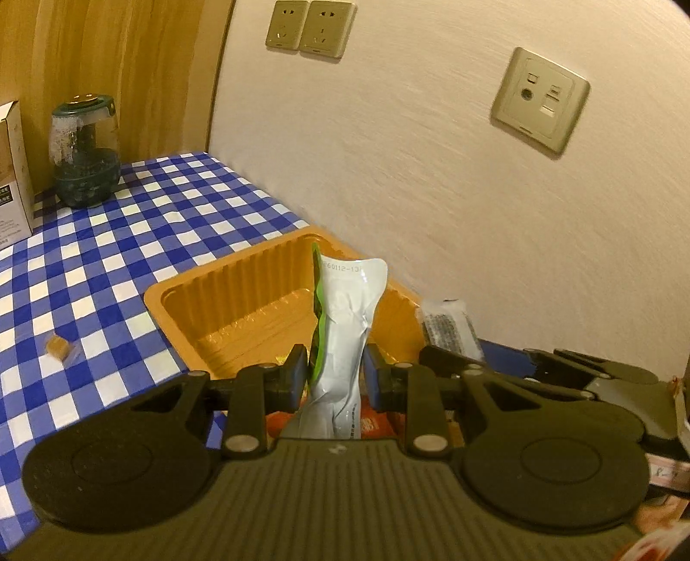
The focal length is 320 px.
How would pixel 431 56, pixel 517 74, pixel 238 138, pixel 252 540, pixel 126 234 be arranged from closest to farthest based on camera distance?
pixel 252 540
pixel 517 74
pixel 431 56
pixel 126 234
pixel 238 138

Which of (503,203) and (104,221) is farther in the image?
(104,221)

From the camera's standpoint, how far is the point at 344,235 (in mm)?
469

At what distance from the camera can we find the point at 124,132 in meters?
0.466

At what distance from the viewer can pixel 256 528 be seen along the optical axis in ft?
0.123

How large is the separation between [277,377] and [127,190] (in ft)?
1.694

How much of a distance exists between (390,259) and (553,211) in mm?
223

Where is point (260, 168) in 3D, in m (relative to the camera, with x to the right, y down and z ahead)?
(-0.136, -0.187, 0.548)

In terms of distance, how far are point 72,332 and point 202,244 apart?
0.209 m

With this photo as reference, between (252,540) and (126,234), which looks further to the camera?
(126,234)

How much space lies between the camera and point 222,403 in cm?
8.9

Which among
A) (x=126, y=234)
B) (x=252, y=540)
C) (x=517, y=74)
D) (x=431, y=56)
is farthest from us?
(x=126, y=234)

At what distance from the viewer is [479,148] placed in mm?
301

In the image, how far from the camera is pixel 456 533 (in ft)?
0.115

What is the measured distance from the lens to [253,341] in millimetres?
309

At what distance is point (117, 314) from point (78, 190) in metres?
0.238

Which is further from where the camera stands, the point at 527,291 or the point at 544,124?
the point at 527,291

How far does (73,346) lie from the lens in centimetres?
23.4

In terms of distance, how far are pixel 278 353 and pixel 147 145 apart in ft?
1.667

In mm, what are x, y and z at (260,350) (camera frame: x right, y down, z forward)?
(-74, 76, 303)

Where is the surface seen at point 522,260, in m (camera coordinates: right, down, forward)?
(0.204, -0.013, 0.309)

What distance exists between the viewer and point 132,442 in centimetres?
5.2

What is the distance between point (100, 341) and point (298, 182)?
14.51 inches
